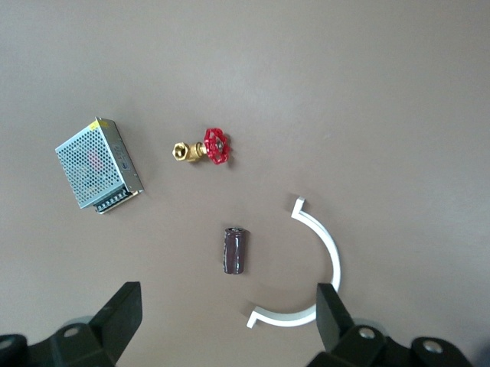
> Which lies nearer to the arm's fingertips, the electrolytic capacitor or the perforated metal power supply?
the electrolytic capacitor
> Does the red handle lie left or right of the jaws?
left
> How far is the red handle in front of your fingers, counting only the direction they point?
0.247 metres
